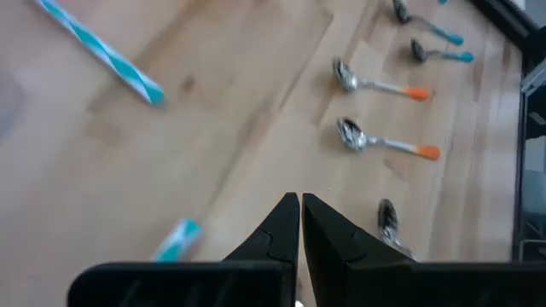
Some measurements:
which way does the spoon at <404, 17> need to move to get to the light-blue patterned handle at <148, 89>? left or right?
Answer: left
versus the spoon at <404, 17>, is the light-blue patterned handle at <148, 89> farther or closer in camera depth?
Answer: closer
Up or down: where is the spoon at <404, 17> in the image relative to the light-blue patterned handle at <148, 89>?
Answer: up
